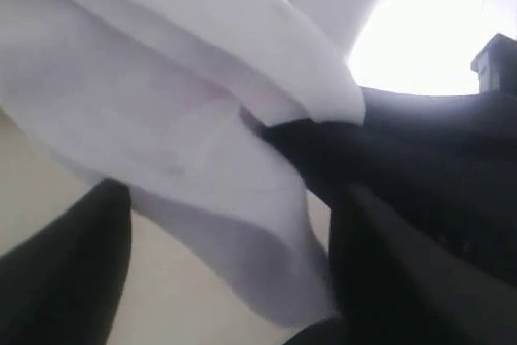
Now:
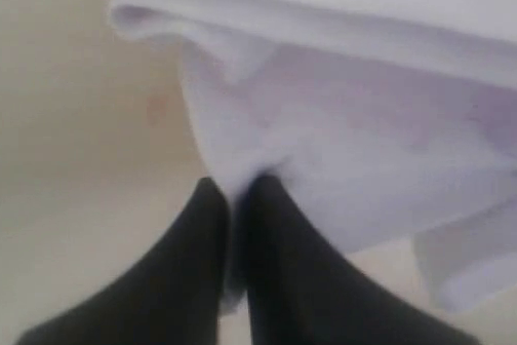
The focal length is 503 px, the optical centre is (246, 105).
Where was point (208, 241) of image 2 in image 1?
on the gripper
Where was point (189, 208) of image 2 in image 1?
on the gripper
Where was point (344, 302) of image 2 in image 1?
on the gripper
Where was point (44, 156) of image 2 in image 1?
out of view
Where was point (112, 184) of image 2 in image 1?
out of view
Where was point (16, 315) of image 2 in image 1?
out of view
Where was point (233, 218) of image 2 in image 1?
on the gripper
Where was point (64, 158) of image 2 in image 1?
out of view
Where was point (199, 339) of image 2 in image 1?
on the gripper
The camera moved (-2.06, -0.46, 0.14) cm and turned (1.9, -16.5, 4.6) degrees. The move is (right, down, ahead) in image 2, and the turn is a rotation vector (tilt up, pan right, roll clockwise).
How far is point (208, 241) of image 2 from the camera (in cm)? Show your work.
Match in image 1: it moves with the camera, so can't triangulate
Estimated depth ≈ 8.5 cm
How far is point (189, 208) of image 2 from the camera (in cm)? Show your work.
Match in image 1: it moves with the camera, so can't triangulate
Estimated depth ≈ 9.8 cm
